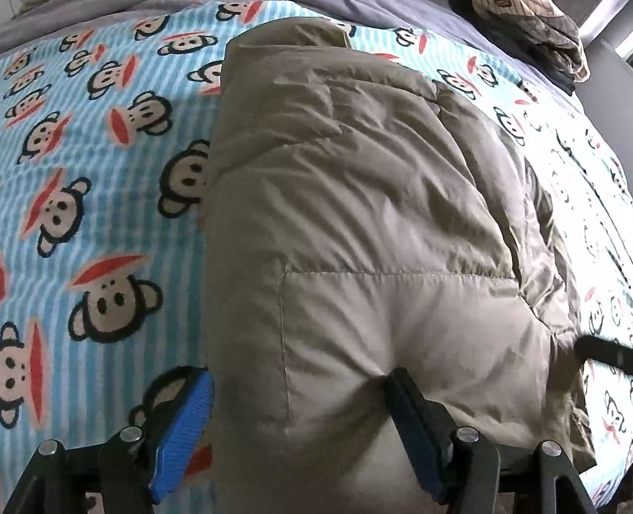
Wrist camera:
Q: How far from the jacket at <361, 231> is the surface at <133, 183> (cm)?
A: Roughly 21 cm
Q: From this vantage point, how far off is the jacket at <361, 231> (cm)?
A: Roughly 13 cm
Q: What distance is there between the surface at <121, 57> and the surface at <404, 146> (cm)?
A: Roughly 40 cm
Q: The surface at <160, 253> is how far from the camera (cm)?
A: Roughly 21 cm
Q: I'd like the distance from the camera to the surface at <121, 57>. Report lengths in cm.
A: Roughly 29 cm
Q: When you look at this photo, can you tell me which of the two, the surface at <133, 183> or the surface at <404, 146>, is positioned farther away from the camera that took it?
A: The surface at <133, 183>
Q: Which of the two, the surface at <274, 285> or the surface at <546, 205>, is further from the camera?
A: The surface at <546, 205>
